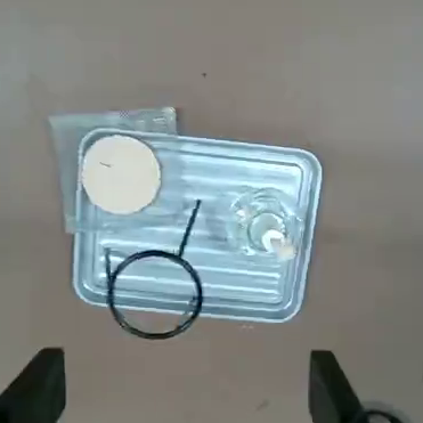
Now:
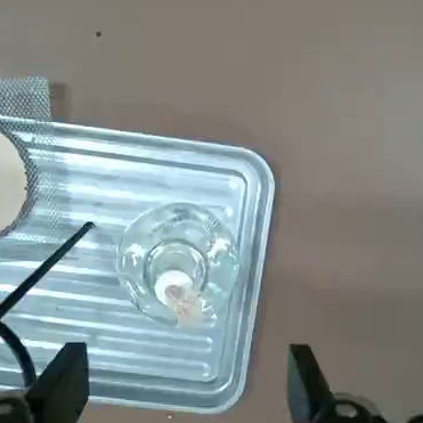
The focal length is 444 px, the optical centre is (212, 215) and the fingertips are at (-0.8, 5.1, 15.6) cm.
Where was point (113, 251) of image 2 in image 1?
[214, 218]
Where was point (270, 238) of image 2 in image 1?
[319, 207]
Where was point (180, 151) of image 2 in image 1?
[258, 151]
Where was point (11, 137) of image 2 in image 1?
[150, 146]
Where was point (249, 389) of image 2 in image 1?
[303, 306]
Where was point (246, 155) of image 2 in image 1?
[302, 153]
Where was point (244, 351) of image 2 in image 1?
[301, 282]
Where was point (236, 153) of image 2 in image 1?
[295, 152]
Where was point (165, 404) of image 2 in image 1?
[248, 317]
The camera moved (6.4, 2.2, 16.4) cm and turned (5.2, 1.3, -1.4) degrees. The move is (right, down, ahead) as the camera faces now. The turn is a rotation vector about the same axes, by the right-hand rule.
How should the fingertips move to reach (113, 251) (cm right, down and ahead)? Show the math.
In image 1: (214, 218)
Lens distortion: small
Without the rotation = (214, 218) rotated by (-5.2, -1.3, 1.4) degrees = (203, 258)
Shift in x = 203 - 113 = 90 px
Pixels from centre = 203 - 212 = -9 px
Depth = (focal length × move right - pixels from centre × move ahead) / shift = (444 × 6.4 - (-9) × 16.4) / 90 = (2841.6 - (-147.6)) / 90 = 2989.2 / 90 = 33.2 cm
Right of the camera = (x - centre x) × depth / focal length = (113 - 212) × 33.2 / 444 = -7.4 cm
Down from the camera = (y - centre y) × depth / focal length = (251 - 215) × 33.2 / 444 = 2.7 cm
From the fingertips = (right, down, depth) - fingertips = (-7.4, 2.7, 33.2) - (-0.8, 5.1, 15.6) = (-6.6, -2.4, 17.6) cm
Would the fingertips close on that exact spot? no
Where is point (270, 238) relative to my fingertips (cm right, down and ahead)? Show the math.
In image 1: (319, 207)
Lens distortion: small
Without the rotation = (319, 207) rotated by (-5.2, -1.3, 1.4) degrees = (308, 250)
Shift in x = 308 - 270 = 38 px
Pixels from centre = 308 - 212 = 96 px
Depth = (focal length × move right - pixels from centre × move ahead) / shift = (444 × 6.4 - 96 × 16.4) / 38 = (2841.6 - 1574.4) / 38 = 1267.2 / 38 = 33.3 cm
Right of the camera = (x - centre x) × depth / focal length = (270 - 212) × 33.3 / 444 = 4.3 cm
Down from the camera = (y - centre y) × depth / focal length = (238 - 215) × 33.3 / 444 = 1.7 cm
From the fingertips = (right, down, depth) - fingertips = (4.3, 1.7, 33.3) - (-0.8, 5.1, 15.6) = (5.1, -3.4, 17.7) cm
Would the fingertips close on that exact spot? no
